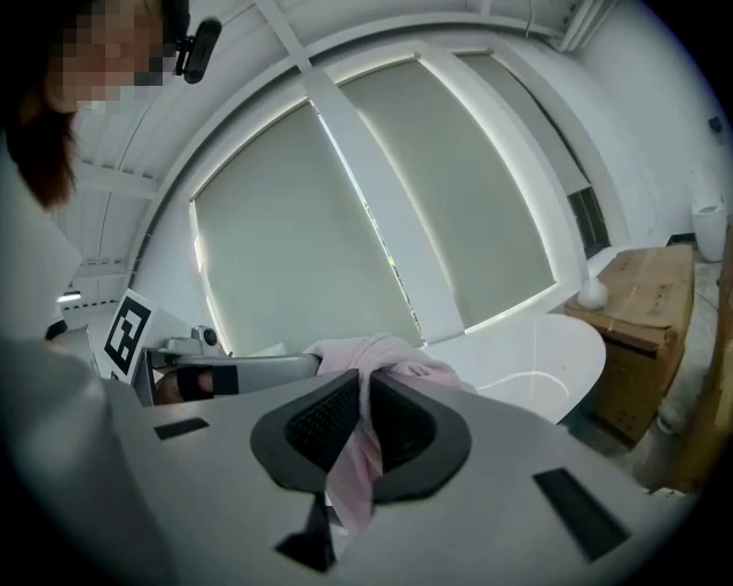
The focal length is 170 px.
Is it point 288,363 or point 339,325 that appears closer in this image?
point 288,363

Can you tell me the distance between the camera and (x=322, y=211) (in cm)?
102.4

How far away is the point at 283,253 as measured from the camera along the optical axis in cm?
108.8

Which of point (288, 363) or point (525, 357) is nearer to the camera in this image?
point (288, 363)

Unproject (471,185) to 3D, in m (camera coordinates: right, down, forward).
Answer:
(0.613, -0.611, 0.858)

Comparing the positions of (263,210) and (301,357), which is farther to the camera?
(263,210)

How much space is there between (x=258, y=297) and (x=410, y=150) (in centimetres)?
142.4

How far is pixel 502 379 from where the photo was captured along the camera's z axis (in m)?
0.664

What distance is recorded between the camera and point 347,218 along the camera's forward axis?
1.004 m

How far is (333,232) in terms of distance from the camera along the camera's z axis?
1025 mm

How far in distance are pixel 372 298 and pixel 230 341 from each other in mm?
1297

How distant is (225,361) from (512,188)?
1409mm

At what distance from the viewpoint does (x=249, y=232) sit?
1121mm

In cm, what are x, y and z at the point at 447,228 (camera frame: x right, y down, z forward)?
(44.7, -34.1, 90.7)

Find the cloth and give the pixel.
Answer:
(357, 441)

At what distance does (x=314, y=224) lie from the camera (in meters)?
1.039

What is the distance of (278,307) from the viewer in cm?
112.4

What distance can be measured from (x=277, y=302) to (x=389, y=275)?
0.785 meters
